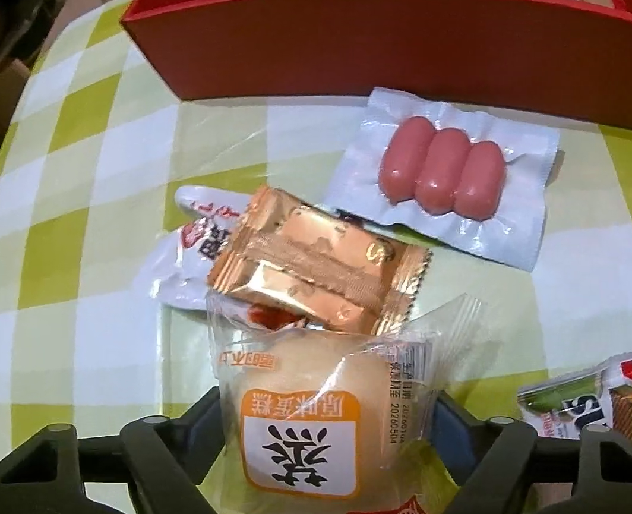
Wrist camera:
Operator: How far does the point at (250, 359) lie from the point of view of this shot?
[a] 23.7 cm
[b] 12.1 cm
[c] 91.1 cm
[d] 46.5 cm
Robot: [b]
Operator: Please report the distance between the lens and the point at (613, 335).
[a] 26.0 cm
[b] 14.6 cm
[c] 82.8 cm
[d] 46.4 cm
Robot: [b]
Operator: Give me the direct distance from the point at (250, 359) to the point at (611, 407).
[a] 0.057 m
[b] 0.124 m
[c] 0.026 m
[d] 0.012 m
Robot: [b]
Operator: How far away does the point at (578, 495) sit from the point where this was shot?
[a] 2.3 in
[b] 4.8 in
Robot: [a]
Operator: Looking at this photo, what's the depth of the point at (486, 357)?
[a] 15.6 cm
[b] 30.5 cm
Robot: [a]
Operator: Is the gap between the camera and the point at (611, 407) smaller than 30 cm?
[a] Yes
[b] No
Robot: [a]
